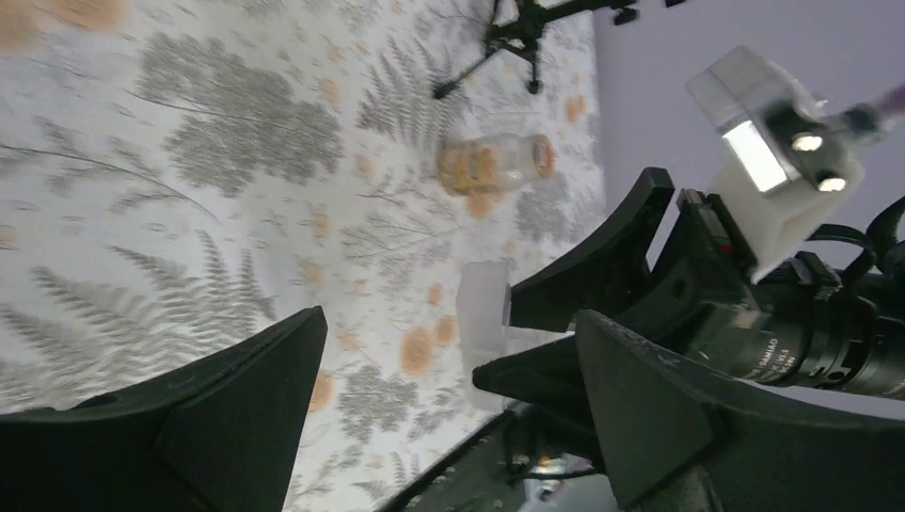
[INFO] amber-tan jar visible: YES
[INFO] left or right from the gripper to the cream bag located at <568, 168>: not in frame
[INFO] fingertips to the held container along approach axis: 3.7 cm
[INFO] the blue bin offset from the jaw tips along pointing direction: not visible
